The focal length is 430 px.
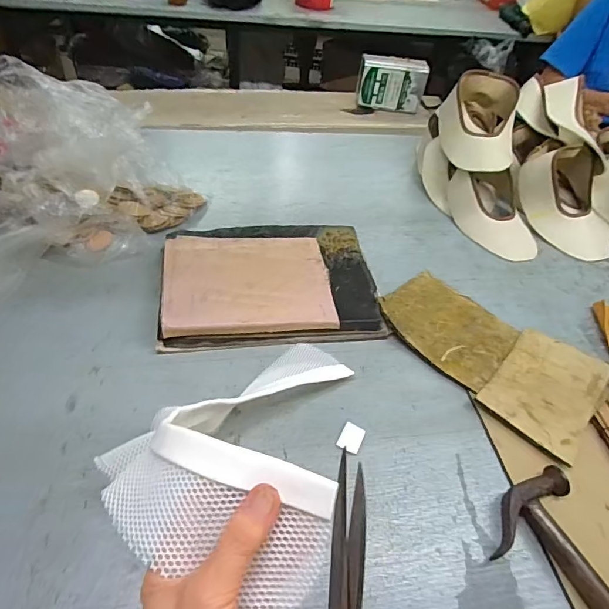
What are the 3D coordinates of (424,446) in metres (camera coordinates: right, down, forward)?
(0.140, 0.165, 0.500)

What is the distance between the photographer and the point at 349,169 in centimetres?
94.4

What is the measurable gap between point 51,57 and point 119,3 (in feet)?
2.57

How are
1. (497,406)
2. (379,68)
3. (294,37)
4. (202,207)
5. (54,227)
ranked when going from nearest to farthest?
(497,406) → (54,227) → (202,207) → (379,68) → (294,37)

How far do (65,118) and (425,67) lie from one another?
4.240 feet

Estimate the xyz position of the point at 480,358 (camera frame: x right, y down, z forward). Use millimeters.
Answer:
(237, 72, 581)

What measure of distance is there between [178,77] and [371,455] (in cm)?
214.0

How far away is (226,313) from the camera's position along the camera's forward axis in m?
0.54

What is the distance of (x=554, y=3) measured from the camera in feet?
5.50

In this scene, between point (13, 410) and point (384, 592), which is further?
point (13, 410)

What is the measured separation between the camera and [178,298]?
550 mm

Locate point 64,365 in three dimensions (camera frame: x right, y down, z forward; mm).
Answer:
(-289, 74, 518)

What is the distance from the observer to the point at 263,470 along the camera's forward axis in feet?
0.84

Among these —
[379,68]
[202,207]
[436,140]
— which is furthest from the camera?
[379,68]

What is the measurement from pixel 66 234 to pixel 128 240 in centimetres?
8.2

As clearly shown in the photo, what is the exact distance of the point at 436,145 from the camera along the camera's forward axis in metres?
0.85

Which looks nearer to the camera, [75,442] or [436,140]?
[75,442]

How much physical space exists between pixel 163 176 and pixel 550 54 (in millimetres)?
1137

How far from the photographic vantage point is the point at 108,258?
62.7 cm

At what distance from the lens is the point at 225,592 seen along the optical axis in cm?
22.1

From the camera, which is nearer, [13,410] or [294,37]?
[13,410]

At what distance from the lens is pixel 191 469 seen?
0.27 meters

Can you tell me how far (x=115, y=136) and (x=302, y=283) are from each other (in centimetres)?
36.8
